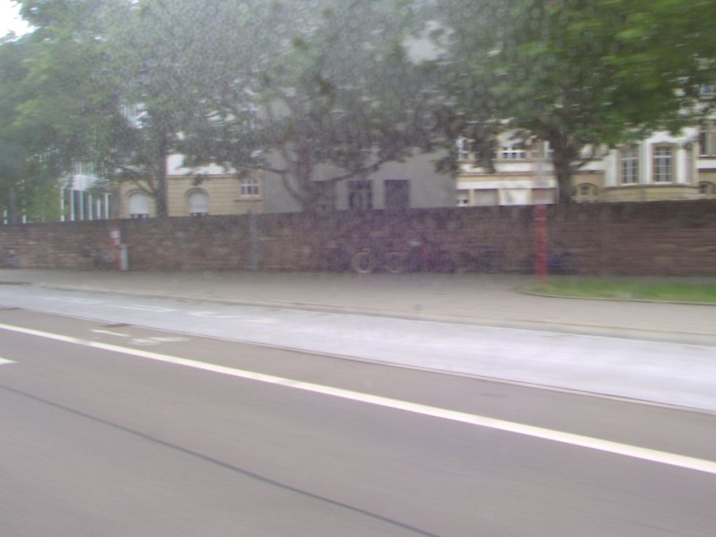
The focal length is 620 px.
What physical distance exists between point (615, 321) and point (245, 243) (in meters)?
17.7

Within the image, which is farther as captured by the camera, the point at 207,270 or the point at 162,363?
the point at 207,270

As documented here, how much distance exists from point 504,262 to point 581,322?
35.1 ft

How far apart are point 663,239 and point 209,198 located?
37.0 meters

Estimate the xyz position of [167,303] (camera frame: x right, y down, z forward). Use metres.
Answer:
(-4.94, 0.88, 16.67)

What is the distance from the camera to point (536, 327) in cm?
1032

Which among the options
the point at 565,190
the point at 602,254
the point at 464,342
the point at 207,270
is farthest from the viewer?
the point at 207,270

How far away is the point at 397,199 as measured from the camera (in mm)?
34047

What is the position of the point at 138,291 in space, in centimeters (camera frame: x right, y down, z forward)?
(-657, 63, 1919)

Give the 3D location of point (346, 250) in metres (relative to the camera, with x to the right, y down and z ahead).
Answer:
(-0.38, -0.62, 22.62)

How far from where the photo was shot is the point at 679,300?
11668mm

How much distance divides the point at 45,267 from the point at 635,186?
38.3 metres

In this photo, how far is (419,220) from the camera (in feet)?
71.5

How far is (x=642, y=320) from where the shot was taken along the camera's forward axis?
9921mm

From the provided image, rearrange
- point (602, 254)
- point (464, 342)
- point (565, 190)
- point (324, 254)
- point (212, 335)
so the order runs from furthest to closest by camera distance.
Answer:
point (324, 254) → point (565, 190) → point (602, 254) → point (212, 335) → point (464, 342)

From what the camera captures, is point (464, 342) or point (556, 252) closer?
point (464, 342)

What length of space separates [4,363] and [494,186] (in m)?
43.2

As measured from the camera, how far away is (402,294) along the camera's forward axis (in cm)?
1502

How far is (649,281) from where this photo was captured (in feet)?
56.5

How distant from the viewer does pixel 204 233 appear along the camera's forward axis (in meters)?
26.3

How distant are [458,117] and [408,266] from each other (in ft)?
23.9

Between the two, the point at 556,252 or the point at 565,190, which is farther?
the point at 565,190

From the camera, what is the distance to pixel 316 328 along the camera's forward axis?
1159cm
